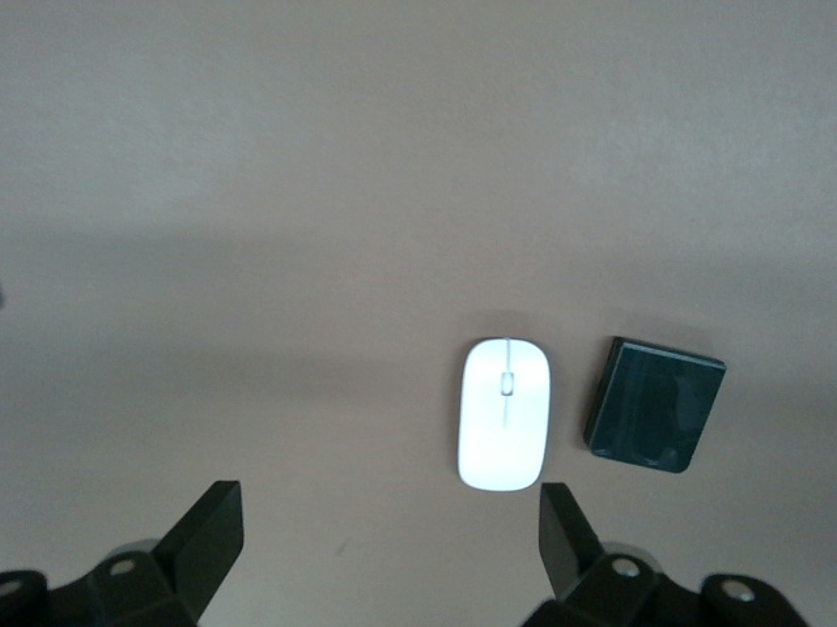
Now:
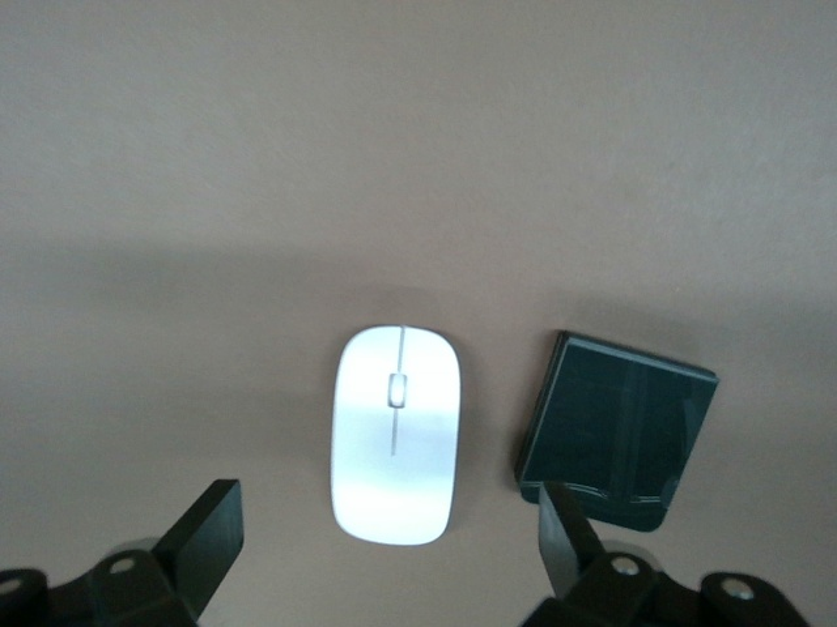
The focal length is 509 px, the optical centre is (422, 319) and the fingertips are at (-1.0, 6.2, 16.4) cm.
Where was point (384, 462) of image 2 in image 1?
[497, 434]
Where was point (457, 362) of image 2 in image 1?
[547, 362]
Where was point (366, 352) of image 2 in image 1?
[484, 358]
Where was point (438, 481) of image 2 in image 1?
[534, 445]
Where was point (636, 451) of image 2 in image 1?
[667, 419]
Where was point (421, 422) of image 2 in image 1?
[524, 405]
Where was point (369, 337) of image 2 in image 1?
[485, 347]
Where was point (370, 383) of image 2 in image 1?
[488, 379]
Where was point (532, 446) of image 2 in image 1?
[598, 417]
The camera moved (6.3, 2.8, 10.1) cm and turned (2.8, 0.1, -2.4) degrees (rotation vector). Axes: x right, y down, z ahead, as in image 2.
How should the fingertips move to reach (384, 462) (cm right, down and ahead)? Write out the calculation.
Match in image 1: (497, 434)
Lens distortion: small
Without the rotation = (497, 434) rotated by (-2.8, -0.1, 2.4) degrees = (492, 463)
Parallax in x = 492 - 384 = 108 px
Pixels from centre = 492 - 422 = 70 px
Depth = (focal length * move right - pixels from centre * move ahead) / parallax = (509 * 6.3 - 70 * 10.1) / 108 = (3206.7 - 707) / 108 = 2499.7 / 108 = 23.1 cm
Right of the camera = (x - centre x) * depth / focal length = (384 - 422) * 23.1 / 509 = -1.7 cm
Down from the camera = (y - centre y) * depth / focal length = (462 - 319) * 23.1 / 509 = 6.5 cm
Offset = (right, down, depth) - fingertips = (-1.7, 6.5, 23.1) - (-1.0, 6.2, 16.4) = (-0.7, 0.3, 6.7) cm
Between the fingers? no
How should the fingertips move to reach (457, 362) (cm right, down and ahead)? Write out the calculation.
Match in image 1: (547, 362)
Lens distortion: small
Without the rotation = (547, 362) rotated by (-2.8, -0.1, 2.4) degrees = (544, 392)
Parallax in x = 544 - 457 = 87 px
Pixels from centre = 544 - 422 = 122 px
Depth = (focal length * move right - pixels from centre * move ahead) / parallax = (509 * 6.3 - 122 * 10.1) / 87 = (3206.7 - 1232.2) / 87 = 1974.5 / 87 = 22.7 cm
Right of the camera = (x - centre x) * depth / focal length = (457 - 422) * 22.7 / 509 = 1.6 cm
Down from the camera = (y - centre y) * depth / focal length = (362 - 319) * 22.7 / 509 = 1.9 cm
Offset = (right, down, depth) - fingertips = (1.6, 1.9, 22.7) - (-1.0, 6.2, 16.4) = (2.6, -4.3, 6.3) cm
Between the fingers? no
